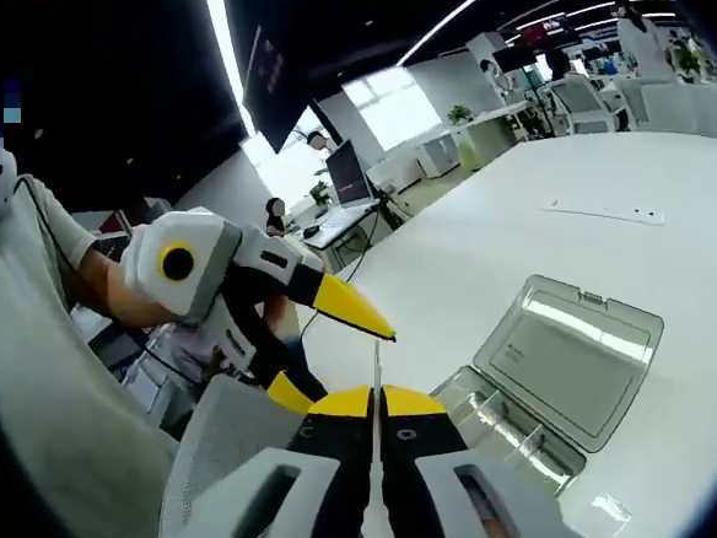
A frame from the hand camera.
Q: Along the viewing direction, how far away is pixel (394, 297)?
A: Approx. 521 mm.
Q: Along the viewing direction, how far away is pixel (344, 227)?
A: Approx. 877 mm.
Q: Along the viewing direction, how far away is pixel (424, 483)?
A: Approx. 45 mm.
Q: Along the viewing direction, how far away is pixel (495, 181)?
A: Approx. 737 mm.
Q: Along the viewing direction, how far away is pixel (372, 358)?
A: Approx. 402 mm.
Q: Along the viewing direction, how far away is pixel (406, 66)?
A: Approx. 3868 mm.
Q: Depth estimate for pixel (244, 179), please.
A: Approx. 3660 mm.
